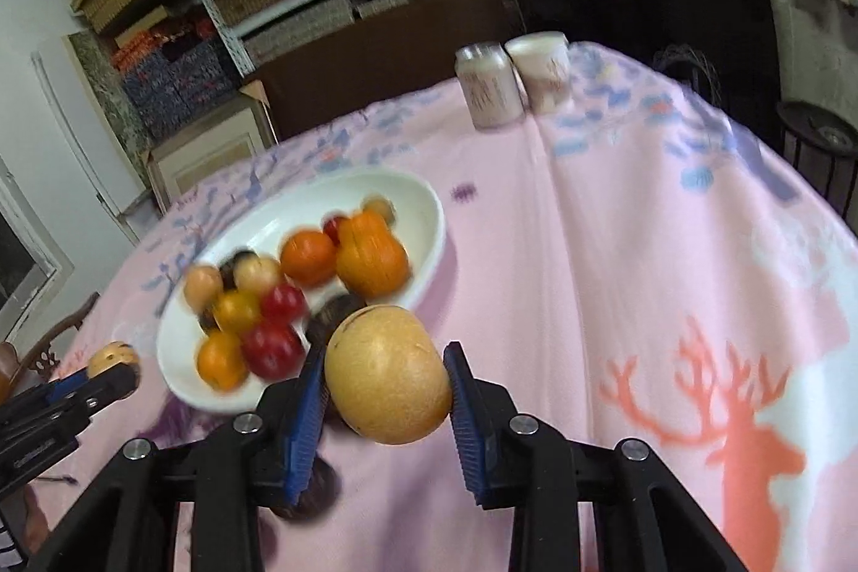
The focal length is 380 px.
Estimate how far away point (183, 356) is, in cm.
26.9
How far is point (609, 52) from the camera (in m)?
0.448
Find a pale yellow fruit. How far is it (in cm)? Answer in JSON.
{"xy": [383, 368], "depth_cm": 9.6}
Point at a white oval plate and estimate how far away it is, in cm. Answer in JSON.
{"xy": [263, 229], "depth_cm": 38.2}
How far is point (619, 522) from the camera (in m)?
0.050
